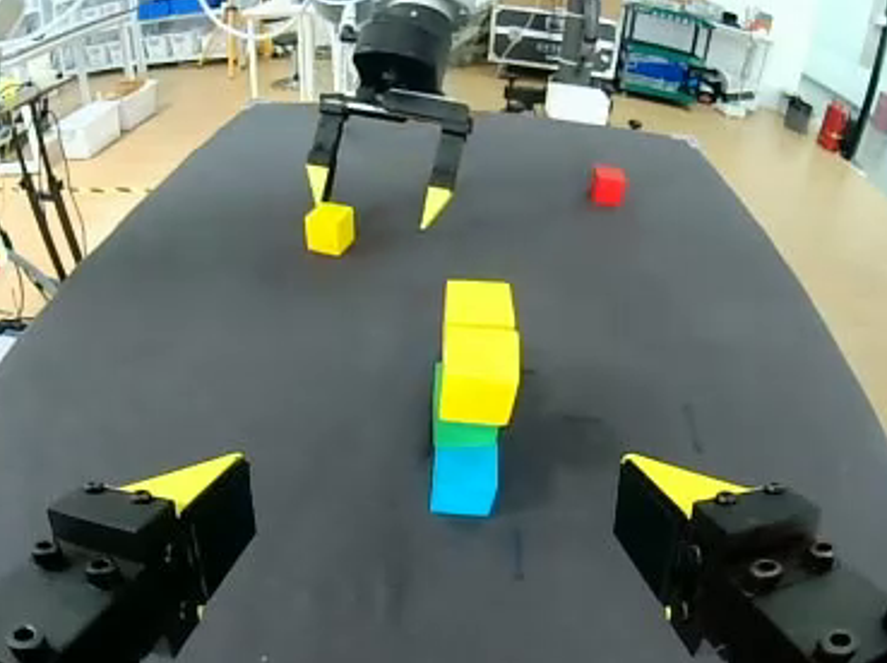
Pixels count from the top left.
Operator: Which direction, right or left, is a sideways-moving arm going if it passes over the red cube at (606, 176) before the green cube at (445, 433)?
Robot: left
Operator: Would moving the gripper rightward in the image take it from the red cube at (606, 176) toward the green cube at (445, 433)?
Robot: no
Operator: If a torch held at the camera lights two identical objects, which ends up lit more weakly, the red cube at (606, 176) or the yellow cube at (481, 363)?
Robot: the red cube
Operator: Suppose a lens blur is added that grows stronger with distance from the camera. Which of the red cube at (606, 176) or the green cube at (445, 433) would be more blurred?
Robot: the red cube
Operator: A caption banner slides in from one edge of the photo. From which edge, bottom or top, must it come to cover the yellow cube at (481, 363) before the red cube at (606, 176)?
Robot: bottom
